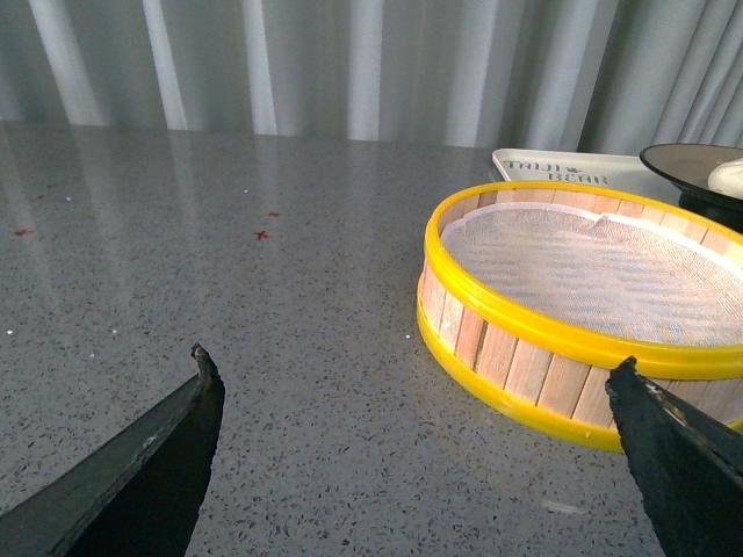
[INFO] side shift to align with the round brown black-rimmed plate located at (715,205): 29.8 cm right.
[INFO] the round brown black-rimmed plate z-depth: 40.7 cm.
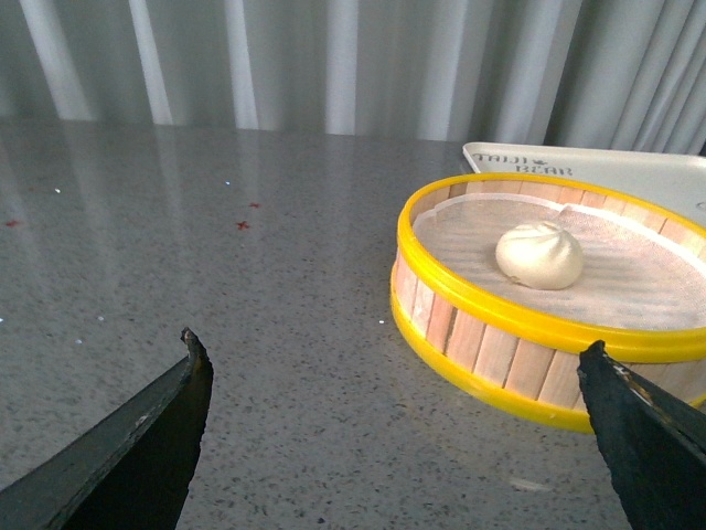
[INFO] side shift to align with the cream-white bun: 11.8 cm right.
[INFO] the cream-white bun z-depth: 29.5 cm.
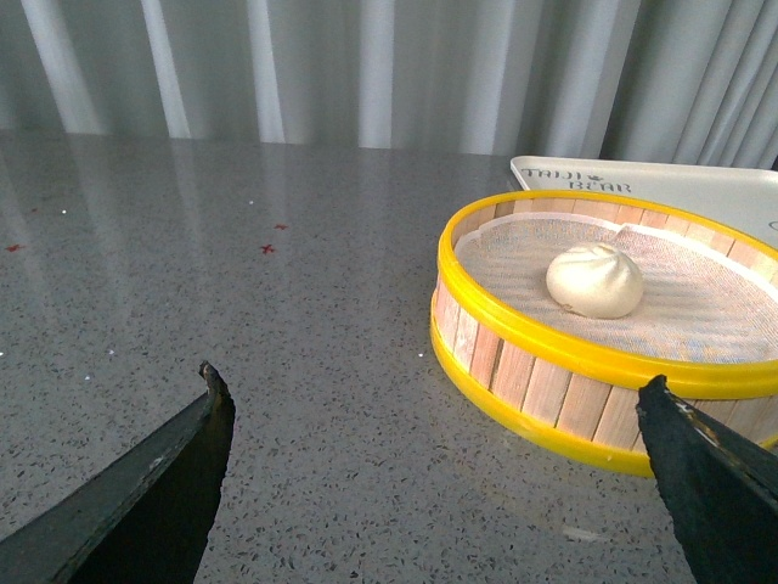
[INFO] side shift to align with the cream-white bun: 11.6 cm right.
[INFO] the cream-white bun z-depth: 29.5 cm.
